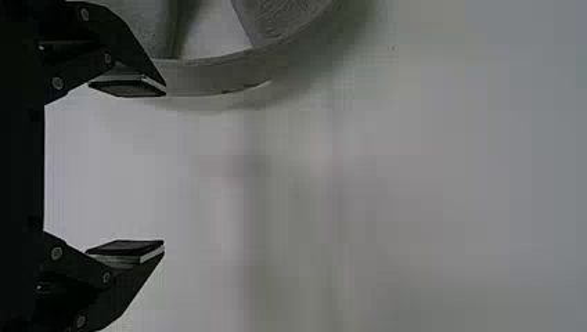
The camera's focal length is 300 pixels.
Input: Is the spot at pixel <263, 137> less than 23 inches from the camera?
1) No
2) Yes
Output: 2
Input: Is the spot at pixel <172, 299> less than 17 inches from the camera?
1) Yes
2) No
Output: 1
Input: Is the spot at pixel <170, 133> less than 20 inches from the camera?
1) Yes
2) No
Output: 1
